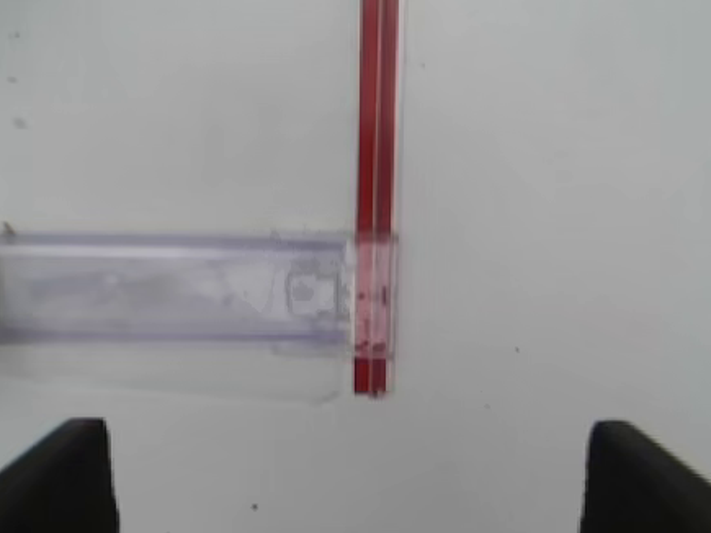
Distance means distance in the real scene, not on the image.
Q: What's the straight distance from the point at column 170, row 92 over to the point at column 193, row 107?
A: 0.7cm.
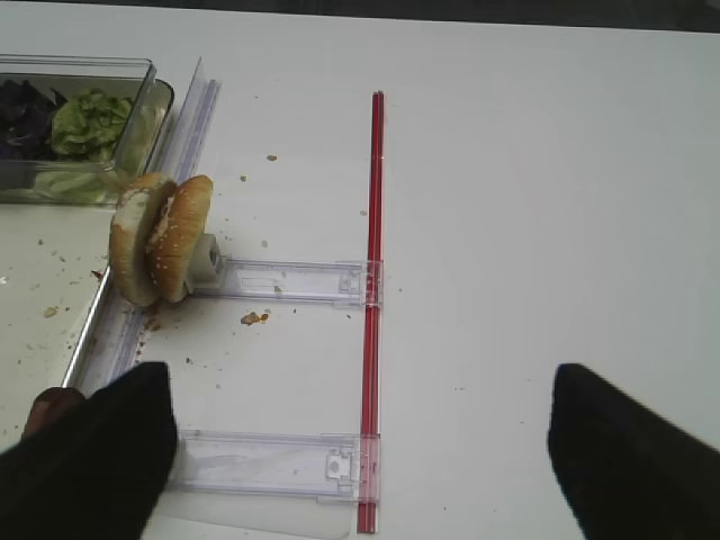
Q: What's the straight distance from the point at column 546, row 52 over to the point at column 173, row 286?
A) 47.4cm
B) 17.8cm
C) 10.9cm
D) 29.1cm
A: A
